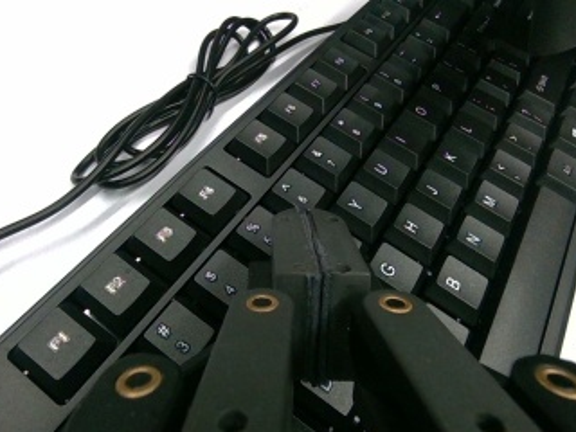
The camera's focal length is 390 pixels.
Prompt: Identify the one closer to the camera: the surface at [287, 153] or the surface at [31, 375].
Response: the surface at [31, 375]

Prompt: Identify the one closer to the camera: the surface at [164, 78] or the surface at [391, 179].
Response: the surface at [391, 179]

Prompt: Identify the one closer to the camera: the keyboard seen at [429, 153] or the surface at [571, 411].
Response: the surface at [571, 411]

